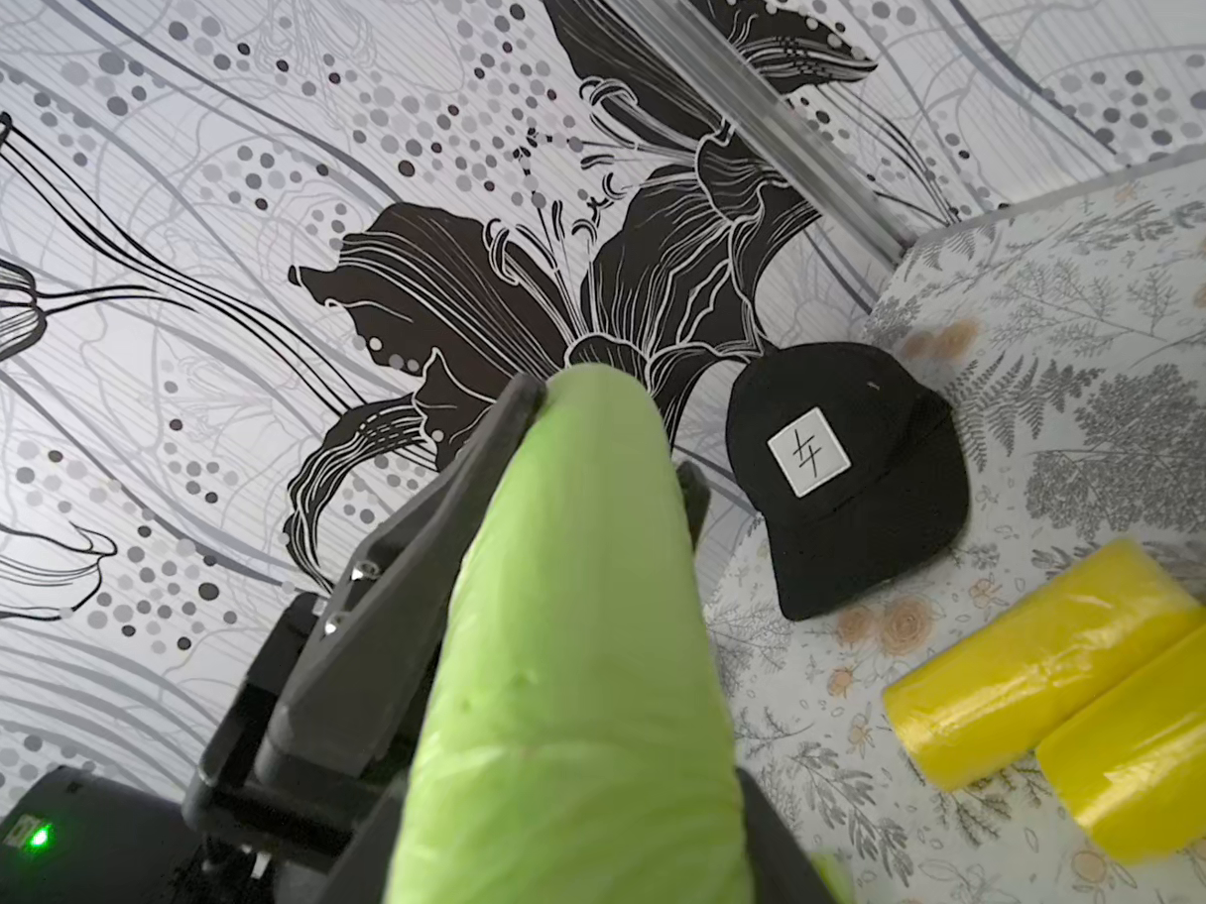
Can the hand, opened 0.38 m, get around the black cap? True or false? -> True
